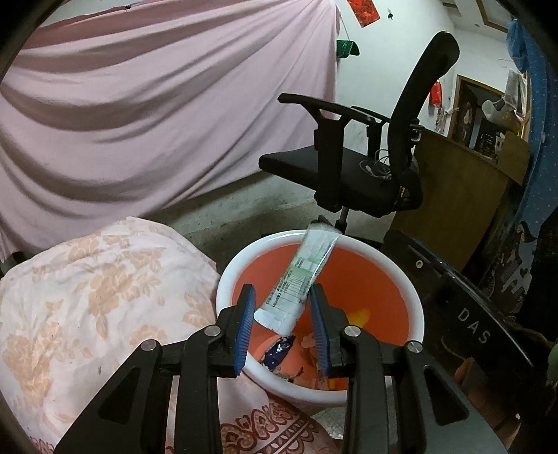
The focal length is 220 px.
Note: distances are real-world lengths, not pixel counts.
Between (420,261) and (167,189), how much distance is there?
92.1 cm

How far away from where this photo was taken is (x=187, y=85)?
2.062 feet

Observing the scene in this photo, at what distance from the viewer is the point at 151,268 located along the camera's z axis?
20.5 cm

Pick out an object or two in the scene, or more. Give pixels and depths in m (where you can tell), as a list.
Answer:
- orange bucket (414,300): 0.252 m
- pink sheet (157,115): 0.641 m
- white printed tube wrapper (301,279)
- floral quilt (97,297)
- black office chair (366,167): 0.642 m
- wooden desk (460,195): 0.550 m

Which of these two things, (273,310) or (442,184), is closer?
(273,310)

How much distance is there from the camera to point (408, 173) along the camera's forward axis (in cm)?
45.8

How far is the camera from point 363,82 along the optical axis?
1.093m

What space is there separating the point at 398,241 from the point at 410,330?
0.570 feet

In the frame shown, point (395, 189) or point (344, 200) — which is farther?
point (395, 189)

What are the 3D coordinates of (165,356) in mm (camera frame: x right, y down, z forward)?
(-41, 43, 60)

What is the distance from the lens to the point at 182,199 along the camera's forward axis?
2.872ft

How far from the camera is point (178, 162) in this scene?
2.565 ft

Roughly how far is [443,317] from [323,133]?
1.506ft

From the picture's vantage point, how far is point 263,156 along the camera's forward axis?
2.058 ft

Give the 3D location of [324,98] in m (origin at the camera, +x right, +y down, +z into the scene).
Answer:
(0.251, -0.776, 1.019)

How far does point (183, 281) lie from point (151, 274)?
0.037 metres

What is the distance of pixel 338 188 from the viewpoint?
50.4 centimetres
